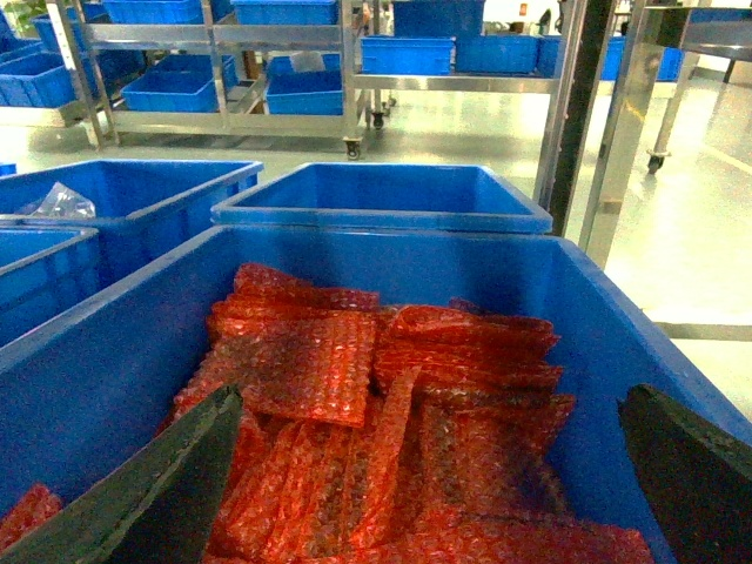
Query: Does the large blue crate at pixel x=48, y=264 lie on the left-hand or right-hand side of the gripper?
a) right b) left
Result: b
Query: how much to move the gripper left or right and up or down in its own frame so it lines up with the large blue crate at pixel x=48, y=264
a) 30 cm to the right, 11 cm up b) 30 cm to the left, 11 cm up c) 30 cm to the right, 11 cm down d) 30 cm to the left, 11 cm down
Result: d
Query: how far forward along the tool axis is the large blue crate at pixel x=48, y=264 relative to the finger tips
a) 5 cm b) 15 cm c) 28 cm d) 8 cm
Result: c
